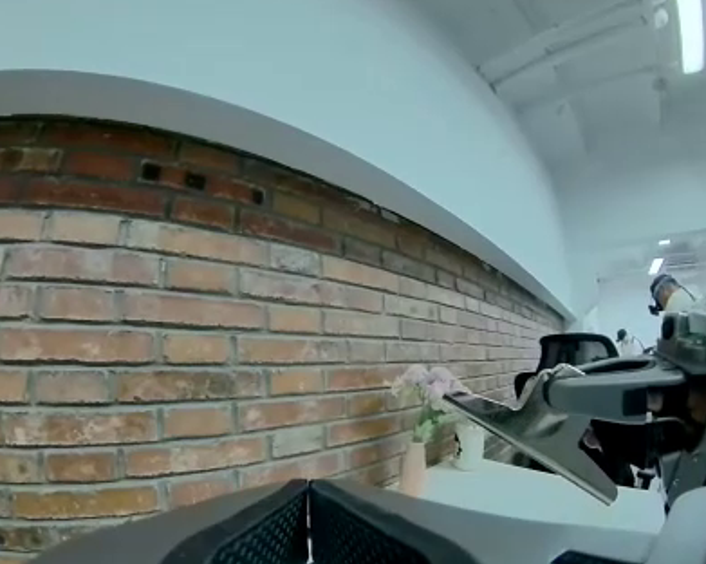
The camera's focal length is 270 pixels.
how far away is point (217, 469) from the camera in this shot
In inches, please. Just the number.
12.8
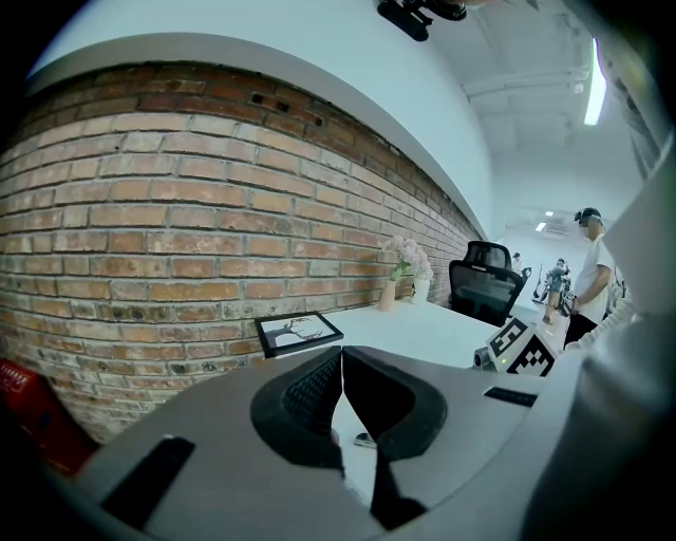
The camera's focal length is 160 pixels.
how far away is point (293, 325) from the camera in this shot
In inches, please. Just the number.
16.0
